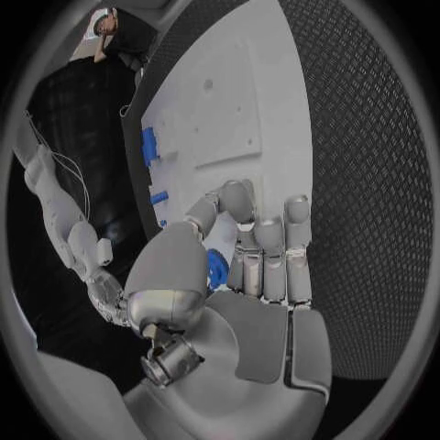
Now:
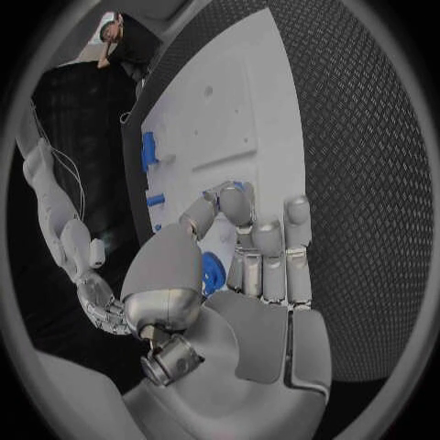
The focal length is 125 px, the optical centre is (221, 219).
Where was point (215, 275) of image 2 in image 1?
[220, 271]
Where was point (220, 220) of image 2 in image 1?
[223, 218]
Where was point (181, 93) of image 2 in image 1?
[180, 87]
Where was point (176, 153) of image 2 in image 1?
[178, 150]
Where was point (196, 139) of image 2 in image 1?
[198, 137]
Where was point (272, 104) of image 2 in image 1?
[278, 102]
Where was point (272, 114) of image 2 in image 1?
[278, 112]
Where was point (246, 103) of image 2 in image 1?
[249, 99]
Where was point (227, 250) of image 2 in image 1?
[232, 248]
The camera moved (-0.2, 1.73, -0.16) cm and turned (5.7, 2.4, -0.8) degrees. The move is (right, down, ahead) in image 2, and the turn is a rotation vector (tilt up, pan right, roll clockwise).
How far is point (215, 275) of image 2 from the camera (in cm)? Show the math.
Same point in image 1: (220, 271)
Lens distortion: too large to triangulate
Depth ~ 20.6 cm
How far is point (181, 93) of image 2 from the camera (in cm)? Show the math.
Same point in image 1: (180, 87)
Lens distortion: too large to triangulate
Depth ~ 16.8 cm
